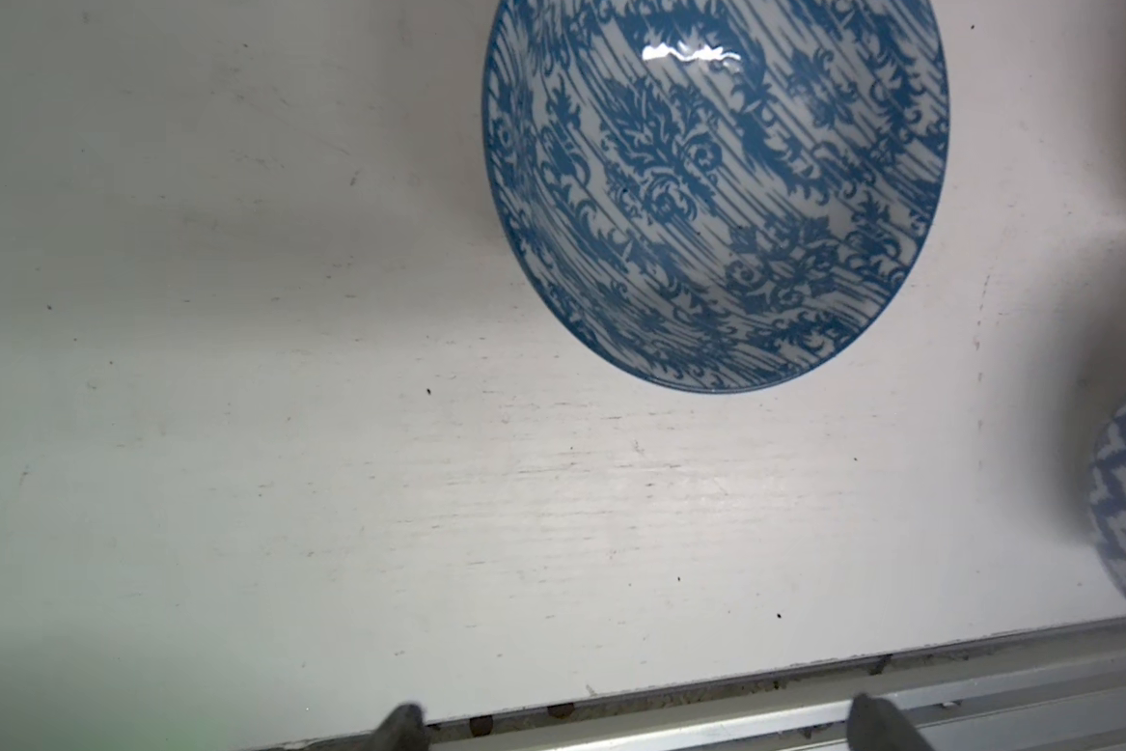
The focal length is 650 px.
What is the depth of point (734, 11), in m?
0.185
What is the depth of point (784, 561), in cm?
24.5
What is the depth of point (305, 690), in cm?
20.7
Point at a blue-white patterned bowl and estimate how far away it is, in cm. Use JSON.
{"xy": [714, 103], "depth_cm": 19.8}
